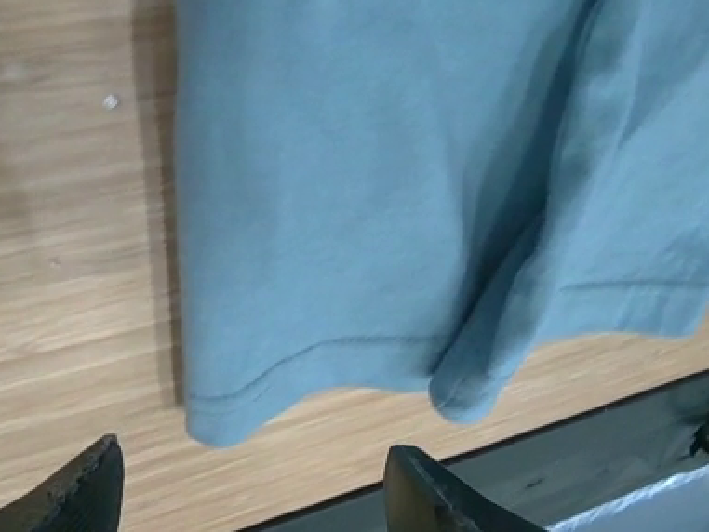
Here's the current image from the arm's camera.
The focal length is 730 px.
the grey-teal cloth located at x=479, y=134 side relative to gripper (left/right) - Right
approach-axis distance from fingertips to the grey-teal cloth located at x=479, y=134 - 8.7 cm
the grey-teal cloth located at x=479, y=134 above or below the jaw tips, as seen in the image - Above
